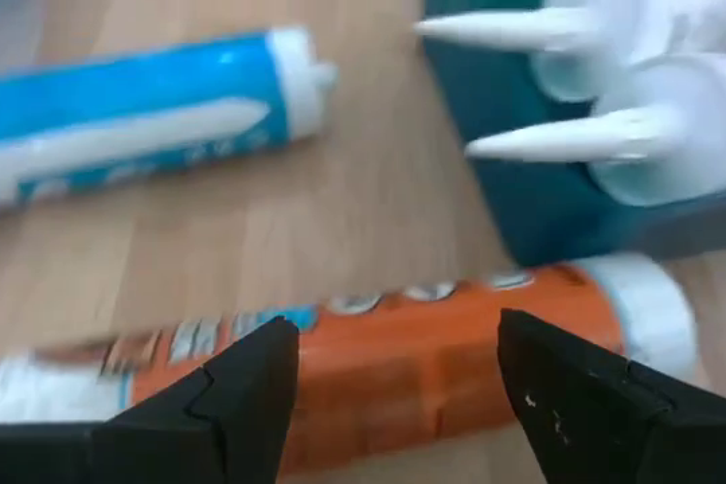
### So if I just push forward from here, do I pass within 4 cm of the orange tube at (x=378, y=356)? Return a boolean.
true

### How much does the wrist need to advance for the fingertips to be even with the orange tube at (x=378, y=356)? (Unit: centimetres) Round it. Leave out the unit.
1

